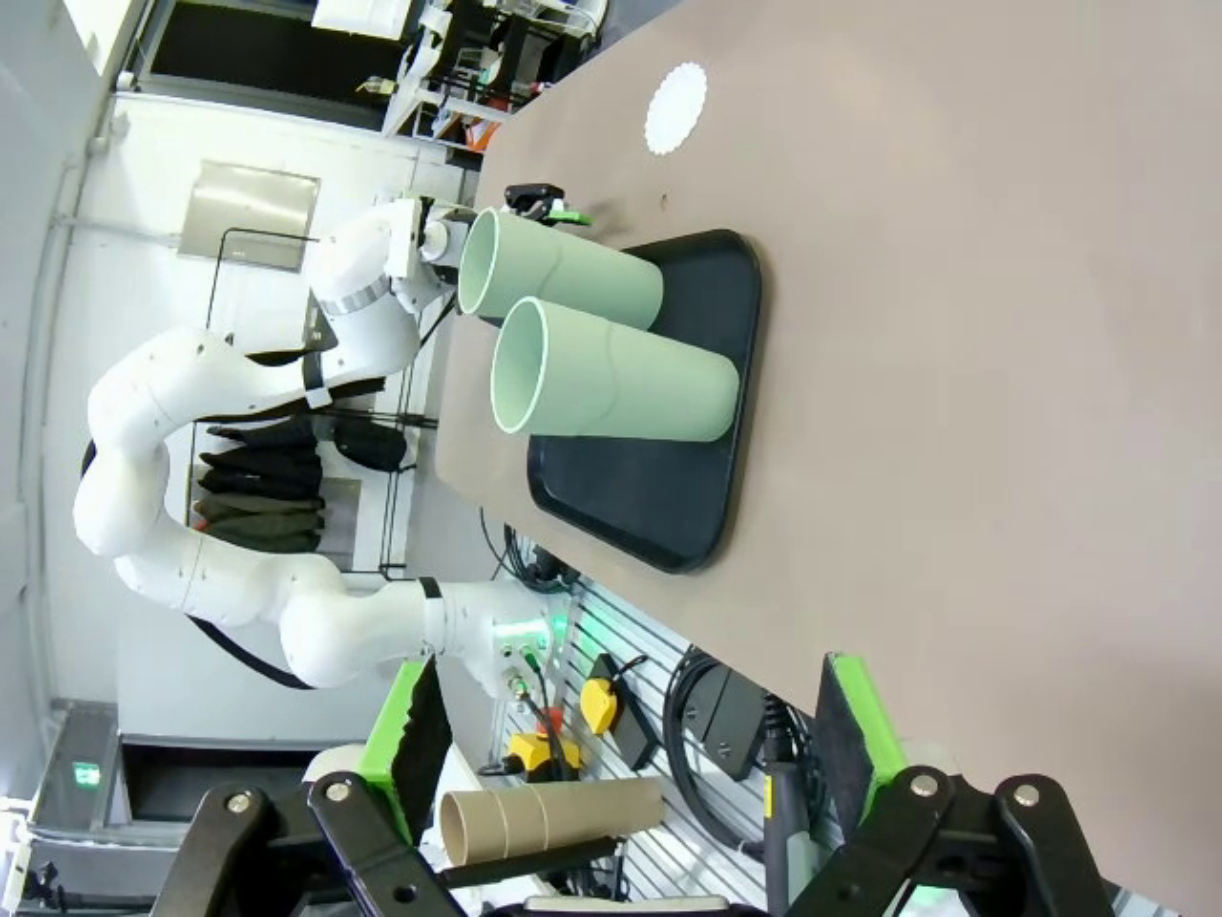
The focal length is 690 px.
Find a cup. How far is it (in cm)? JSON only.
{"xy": [575, 373], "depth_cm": 40.5}
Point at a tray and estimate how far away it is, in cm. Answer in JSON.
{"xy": [652, 497], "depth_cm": 56.8}
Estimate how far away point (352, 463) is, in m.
4.054
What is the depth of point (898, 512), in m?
0.362
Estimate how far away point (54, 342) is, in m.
3.210
